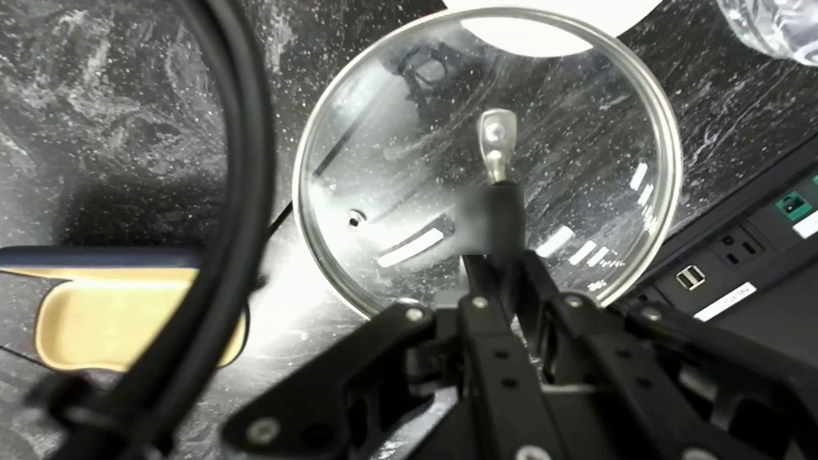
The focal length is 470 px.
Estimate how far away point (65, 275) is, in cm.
30.4
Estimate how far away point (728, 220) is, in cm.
32.4
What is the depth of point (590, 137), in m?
0.20
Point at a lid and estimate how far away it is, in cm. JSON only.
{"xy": [390, 155], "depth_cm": 20.3}
